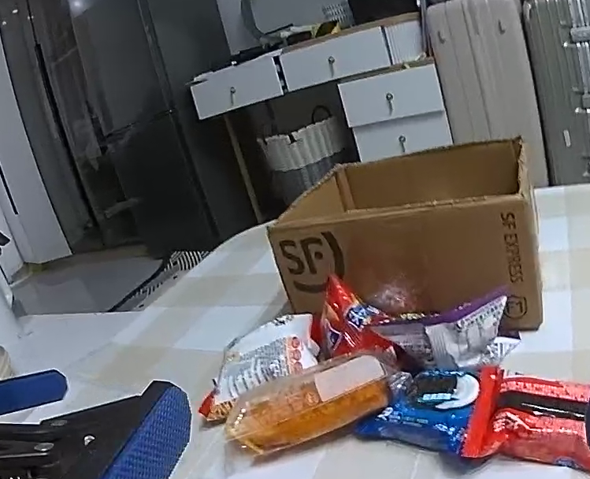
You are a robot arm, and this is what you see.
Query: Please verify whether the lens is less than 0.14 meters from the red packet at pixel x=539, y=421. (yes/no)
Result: no
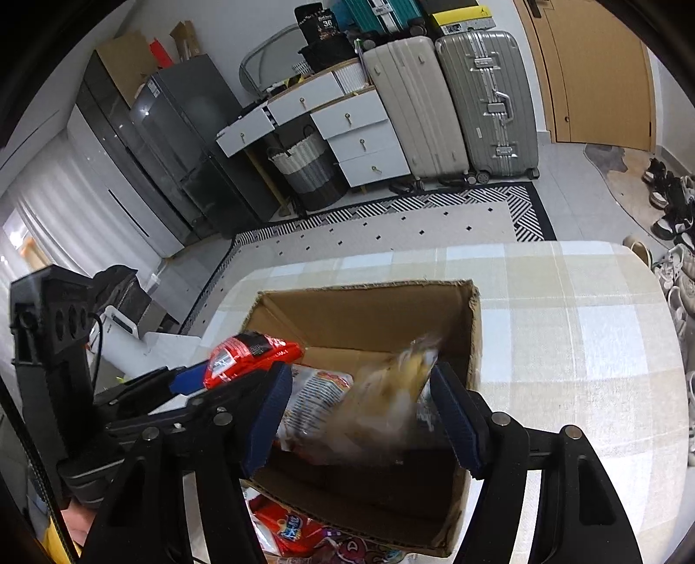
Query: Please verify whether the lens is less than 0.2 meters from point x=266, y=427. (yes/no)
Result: yes
